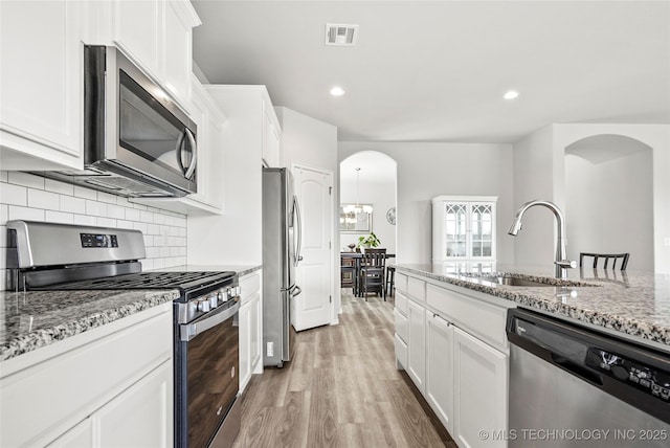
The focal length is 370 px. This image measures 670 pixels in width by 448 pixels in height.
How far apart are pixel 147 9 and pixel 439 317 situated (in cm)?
192

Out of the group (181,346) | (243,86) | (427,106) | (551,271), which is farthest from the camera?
(427,106)

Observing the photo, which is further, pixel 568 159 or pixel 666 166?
pixel 568 159

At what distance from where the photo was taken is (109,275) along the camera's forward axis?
165cm

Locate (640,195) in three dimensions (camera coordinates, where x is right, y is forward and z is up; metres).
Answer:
(4.27, 5.13, 0.40)

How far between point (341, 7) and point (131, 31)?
1.59 m

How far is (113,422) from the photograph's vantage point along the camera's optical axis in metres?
0.85

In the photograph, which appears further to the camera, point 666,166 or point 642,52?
point 666,166

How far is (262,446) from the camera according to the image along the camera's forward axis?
1.85m

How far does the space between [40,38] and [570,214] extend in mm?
7387

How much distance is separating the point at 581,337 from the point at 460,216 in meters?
4.83

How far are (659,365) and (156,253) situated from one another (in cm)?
235

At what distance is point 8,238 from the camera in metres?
1.21

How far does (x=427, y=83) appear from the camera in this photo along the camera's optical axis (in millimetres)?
3697

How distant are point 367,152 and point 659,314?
17.2ft

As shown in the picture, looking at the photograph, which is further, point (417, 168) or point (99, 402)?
point (417, 168)

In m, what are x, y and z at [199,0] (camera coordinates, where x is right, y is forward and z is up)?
(-0.87, 2.34, 1.43)

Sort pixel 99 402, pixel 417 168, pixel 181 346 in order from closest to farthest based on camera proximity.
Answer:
1. pixel 99 402
2. pixel 181 346
3. pixel 417 168

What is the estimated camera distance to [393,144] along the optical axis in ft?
19.3

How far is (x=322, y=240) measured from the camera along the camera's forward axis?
466cm

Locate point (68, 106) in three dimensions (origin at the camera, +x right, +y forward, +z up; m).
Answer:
(-0.77, 1.06, 0.34)

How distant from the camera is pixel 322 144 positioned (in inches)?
190

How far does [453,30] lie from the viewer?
2.77 meters
